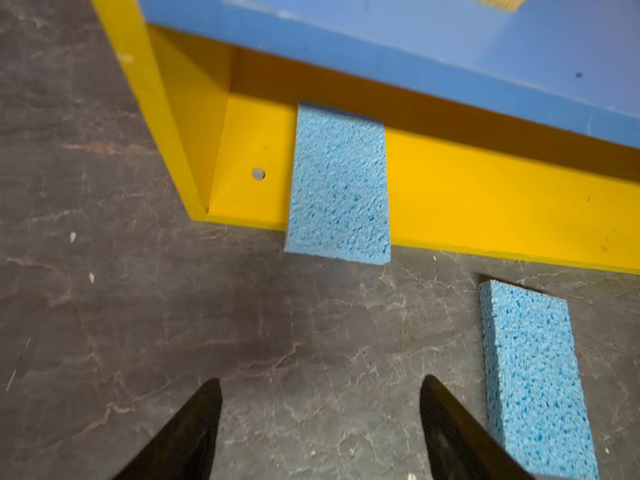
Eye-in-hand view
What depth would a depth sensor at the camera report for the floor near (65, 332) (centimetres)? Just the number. 15.7
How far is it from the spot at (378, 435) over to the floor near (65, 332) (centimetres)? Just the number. 19.9
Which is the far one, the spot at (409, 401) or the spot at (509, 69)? spot at (409, 401)
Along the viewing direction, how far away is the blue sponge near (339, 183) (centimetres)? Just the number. 20.4
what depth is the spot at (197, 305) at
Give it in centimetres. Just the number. 17.8
